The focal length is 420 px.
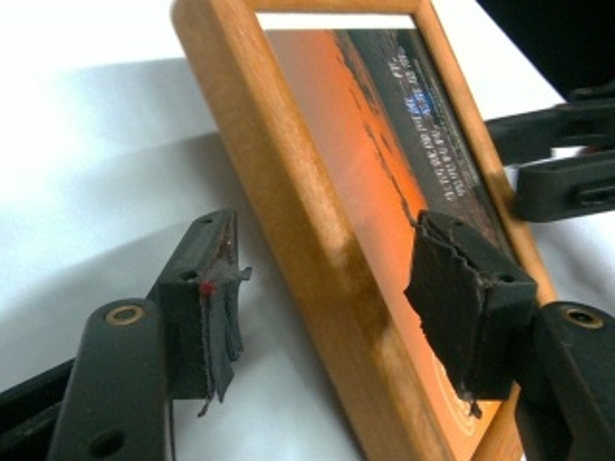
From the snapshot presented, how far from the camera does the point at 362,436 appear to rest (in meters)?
0.118

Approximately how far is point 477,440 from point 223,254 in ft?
0.279

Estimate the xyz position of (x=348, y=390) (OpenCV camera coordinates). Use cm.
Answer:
(1.1, 4.4, 11.5)

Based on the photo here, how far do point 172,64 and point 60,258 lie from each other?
9.7 cm

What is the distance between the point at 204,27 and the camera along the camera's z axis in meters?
0.108

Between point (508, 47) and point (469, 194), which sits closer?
point (469, 194)

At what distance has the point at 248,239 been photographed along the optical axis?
146 millimetres

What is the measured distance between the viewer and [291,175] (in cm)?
10.6

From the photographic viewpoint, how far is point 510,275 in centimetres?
7.4

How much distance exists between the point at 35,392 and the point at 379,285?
0.076 metres

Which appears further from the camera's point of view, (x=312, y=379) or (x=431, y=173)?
(x=431, y=173)

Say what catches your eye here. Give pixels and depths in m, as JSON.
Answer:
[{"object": "sheet", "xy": [25, 193], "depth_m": 0.113}]

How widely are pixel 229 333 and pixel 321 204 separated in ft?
0.131

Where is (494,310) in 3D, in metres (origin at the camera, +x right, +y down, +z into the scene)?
(0.032, 0.014, 0.073)

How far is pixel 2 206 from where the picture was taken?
10.8 cm

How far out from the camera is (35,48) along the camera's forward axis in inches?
5.42

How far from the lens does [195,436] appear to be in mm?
102

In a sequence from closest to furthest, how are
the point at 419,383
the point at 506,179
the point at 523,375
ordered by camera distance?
the point at 523,375 < the point at 419,383 < the point at 506,179
